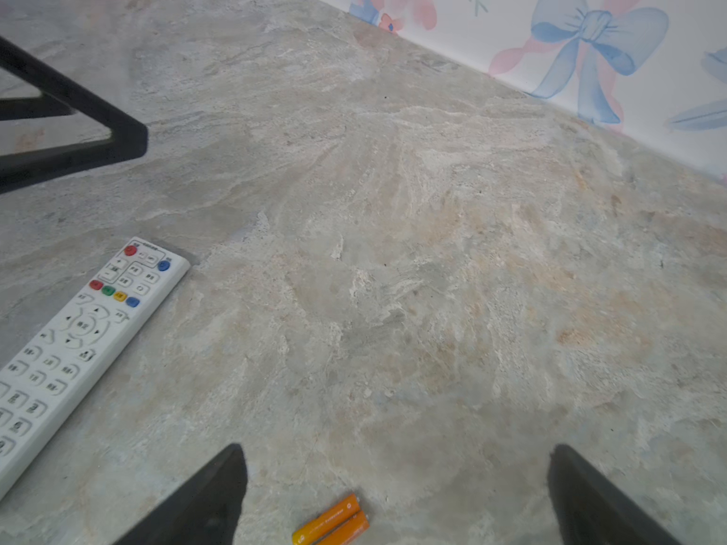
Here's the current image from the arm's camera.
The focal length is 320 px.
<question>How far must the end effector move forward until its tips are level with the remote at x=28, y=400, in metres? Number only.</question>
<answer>0.088</answer>
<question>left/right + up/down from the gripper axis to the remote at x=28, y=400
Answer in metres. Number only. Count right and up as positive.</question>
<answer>[-0.232, -0.066]</answer>
